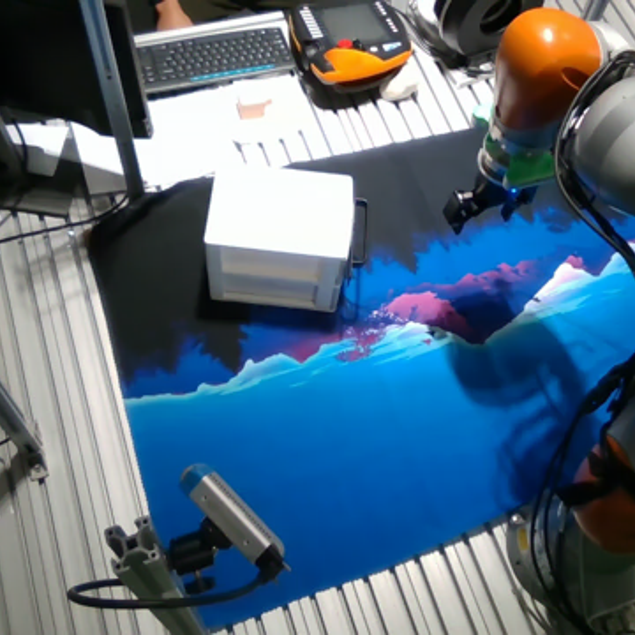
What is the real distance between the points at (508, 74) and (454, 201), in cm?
28.8
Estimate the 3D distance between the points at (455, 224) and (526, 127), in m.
0.28
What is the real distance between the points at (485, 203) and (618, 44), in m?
0.33
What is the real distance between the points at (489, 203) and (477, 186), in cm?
3.8
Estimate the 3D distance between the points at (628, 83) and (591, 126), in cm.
6.2
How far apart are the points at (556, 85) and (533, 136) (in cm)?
10.5
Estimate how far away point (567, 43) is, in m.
0.95
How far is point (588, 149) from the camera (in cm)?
88.4
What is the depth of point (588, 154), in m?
0.89
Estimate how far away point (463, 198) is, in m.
1.23
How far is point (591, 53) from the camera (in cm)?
96.9
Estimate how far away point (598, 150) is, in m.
0.87
